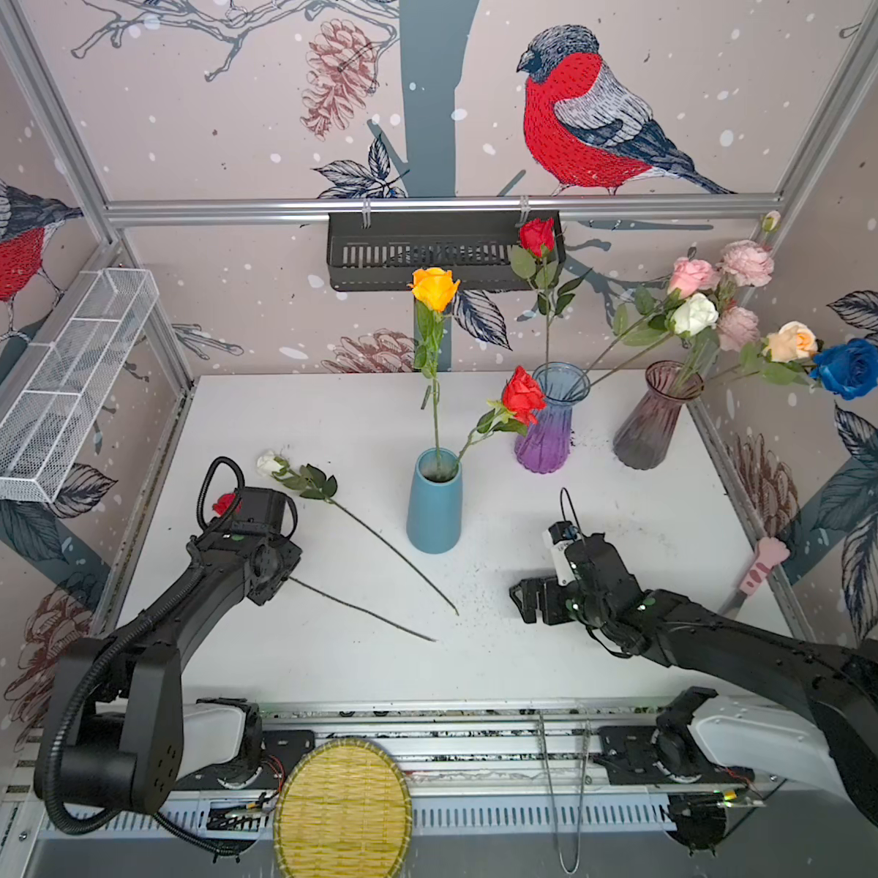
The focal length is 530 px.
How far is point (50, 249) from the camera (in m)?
0.859
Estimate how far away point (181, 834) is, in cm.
68.1
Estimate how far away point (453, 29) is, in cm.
80.0
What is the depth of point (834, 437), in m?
0.833
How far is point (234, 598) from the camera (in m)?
0.604
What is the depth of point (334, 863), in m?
0.661
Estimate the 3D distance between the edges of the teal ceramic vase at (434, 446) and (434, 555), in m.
0.231
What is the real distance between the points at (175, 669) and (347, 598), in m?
0.474
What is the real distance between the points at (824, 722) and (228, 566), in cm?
57.4
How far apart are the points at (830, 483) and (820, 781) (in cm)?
52.4
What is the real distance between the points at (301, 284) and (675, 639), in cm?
90.5
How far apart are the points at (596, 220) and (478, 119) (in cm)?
30.2
